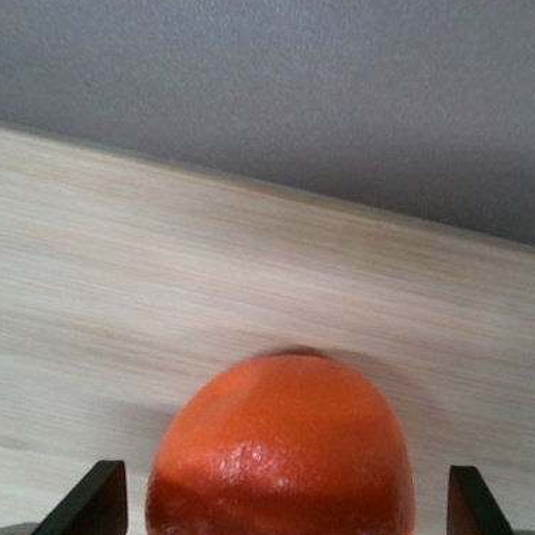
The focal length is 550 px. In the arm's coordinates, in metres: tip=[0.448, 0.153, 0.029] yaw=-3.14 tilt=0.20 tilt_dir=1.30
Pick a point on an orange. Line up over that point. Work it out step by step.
Orange: at (282, 494)
Going straight down, the gripper lands at: (288, 495)
Error right in the picture ≈ 0.002 m
Error up in the picture ≈ 0.021 m
Picture right, in the arm's axes = (cos(yaw), sin(yaw)) = (cos(-3.14), sin(-3.14)) = (-1.000, -0.002)
Picture up, in the arm's axes = (-sin(yaw), cos(yaw)) = (0.002, -1.000)
Move = error right · picture right + error up · picture up = 0.002 · (-1.000, -0.002) + 0.021 · (0.002, -1.000) = (-0.002, -0.021) m
Target = tip + move = (0.448, 0.153) + (-0.002, -0.021) = (0.446, 0.132) m
Length of the move = √((-0.002)² + (-0.021)²) = 0.021 m
Lined up before moving (within 0.02 m)? 0.021 ≥ 0.02, so no
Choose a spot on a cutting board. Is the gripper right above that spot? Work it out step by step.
Cutting board: at (85, 283)
Going straight down, the gripper lands at: (288, 495)
Error right in the picture ≈ -0.065 m
Error up in the picture ≈ 0.060 m
Picture right, in the arm's axes = (cos(yaw), sin(yaw)) = (cos(-3.14), sin(-3.14)) = (-1.000, -0.002)
Picture up, in the arm's axes = (-sin(yaw), cos(yaw)) = (0.002, -1.000)
Move = error right · picture right + error up · picture up = -0.065 · (-1.000, -0.002) + 0.060 · (0.002, -1.000) = (0.065, -0.060) m
Target = tip + move = (0.448, 0.153) + (0.065, -0.060) = (0.513, 0.093) m
Length of the move = √(0.065² + (-0.060)²) = 0.088 m
Lined up (within 0.02 m)? 0.088 ≥ 0.02, so no
